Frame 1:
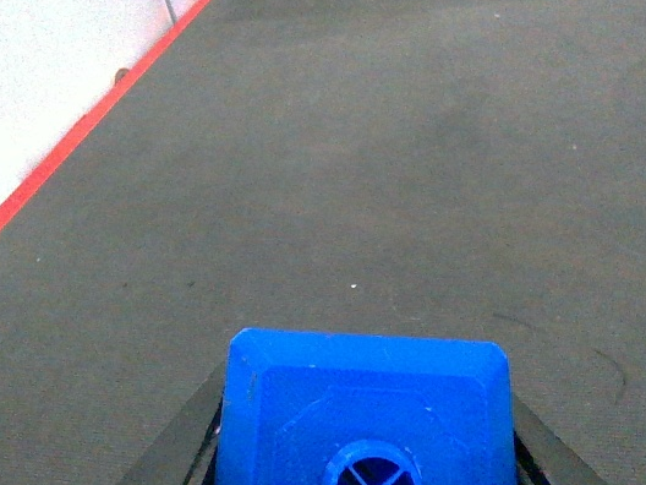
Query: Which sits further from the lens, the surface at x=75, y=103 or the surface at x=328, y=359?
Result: The surface at x=75, y=103.
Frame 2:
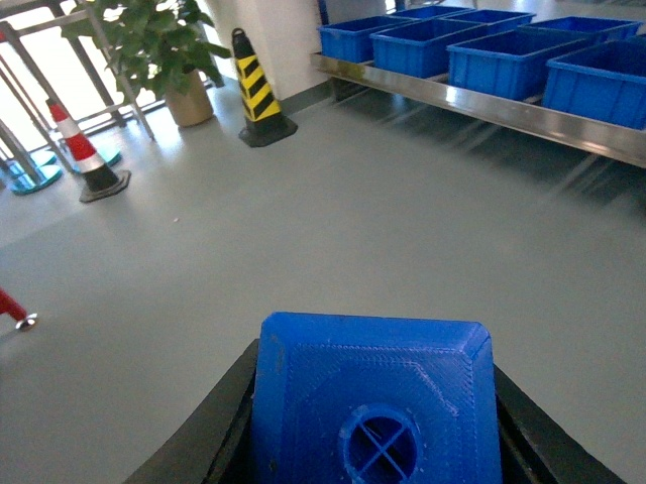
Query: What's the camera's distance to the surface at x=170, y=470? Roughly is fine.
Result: About 0.06 meters.
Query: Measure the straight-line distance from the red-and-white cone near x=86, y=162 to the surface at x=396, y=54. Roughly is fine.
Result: About 1.85 meters.
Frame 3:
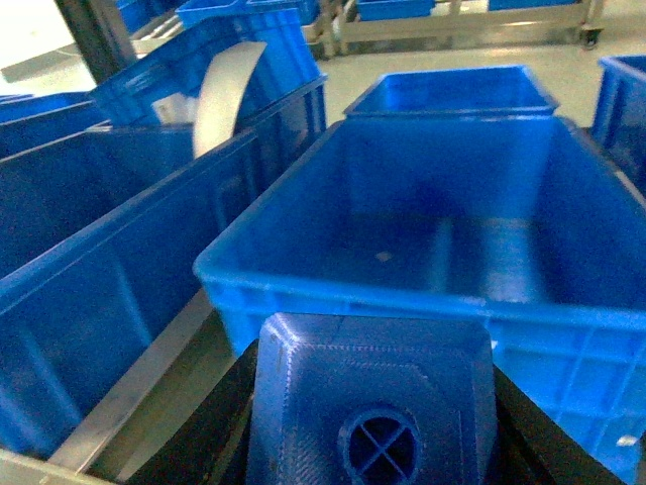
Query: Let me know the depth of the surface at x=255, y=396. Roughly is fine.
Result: About 0.07 meters.
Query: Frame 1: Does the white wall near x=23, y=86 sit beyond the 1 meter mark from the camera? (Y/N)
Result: N.
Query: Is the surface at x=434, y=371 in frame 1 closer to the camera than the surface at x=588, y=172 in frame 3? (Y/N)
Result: Y.
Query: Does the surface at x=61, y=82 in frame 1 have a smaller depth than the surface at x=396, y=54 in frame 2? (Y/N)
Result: Y.
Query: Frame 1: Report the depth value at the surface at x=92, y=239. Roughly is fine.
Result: About 0.53 meters.
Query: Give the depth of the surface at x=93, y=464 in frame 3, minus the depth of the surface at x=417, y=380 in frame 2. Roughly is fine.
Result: 0.27 meters.
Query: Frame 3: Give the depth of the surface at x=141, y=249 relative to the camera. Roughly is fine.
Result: About 0.43 meters.
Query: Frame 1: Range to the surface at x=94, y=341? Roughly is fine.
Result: About 0.42 meters.
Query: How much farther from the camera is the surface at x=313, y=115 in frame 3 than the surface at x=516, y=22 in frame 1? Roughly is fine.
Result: 0.20 meters.
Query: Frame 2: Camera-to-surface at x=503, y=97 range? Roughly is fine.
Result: About 1.62 meters.
